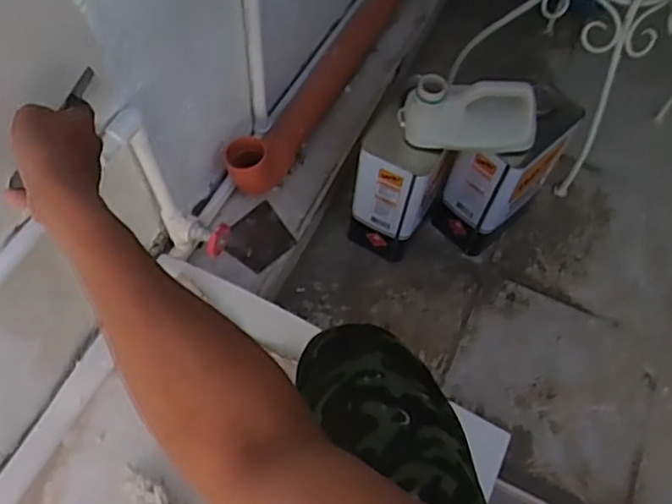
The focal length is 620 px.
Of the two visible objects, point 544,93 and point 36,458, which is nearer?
point 36,458

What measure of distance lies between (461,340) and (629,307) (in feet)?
1.024

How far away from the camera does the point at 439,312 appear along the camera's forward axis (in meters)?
0.979

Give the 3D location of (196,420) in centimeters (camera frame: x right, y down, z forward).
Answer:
(-8.9, 10.8, 39.5)

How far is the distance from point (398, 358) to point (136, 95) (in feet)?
1.346

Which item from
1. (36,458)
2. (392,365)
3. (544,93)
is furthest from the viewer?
(544,93)

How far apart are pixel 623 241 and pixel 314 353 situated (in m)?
0.694

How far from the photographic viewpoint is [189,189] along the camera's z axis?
91.4 centimetres

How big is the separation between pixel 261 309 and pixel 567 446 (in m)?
0.474

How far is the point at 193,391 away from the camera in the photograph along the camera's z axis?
1.303 feet

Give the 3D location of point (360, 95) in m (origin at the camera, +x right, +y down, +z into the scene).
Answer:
(0.045, -0.283, 1.120)

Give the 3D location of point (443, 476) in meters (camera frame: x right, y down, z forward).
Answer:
(0.095, 0.197, 0.544)

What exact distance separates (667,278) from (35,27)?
0.975 meters

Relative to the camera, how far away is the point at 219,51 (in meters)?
0.819

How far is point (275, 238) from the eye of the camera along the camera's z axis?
0.962 m

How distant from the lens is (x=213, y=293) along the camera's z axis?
0.864m

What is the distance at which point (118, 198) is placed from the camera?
0.778 metres

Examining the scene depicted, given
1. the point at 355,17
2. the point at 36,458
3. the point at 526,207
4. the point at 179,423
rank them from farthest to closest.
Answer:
the point at 355,17 > the point at 526,207 > the point at 36,458 > the point at 179,423

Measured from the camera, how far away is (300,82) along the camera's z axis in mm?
1110

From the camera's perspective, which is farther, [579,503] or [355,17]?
[355,17]

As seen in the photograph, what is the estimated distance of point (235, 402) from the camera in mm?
388

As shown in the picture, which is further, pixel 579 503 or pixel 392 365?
pixel 579 503

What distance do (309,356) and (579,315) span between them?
1.734 feet
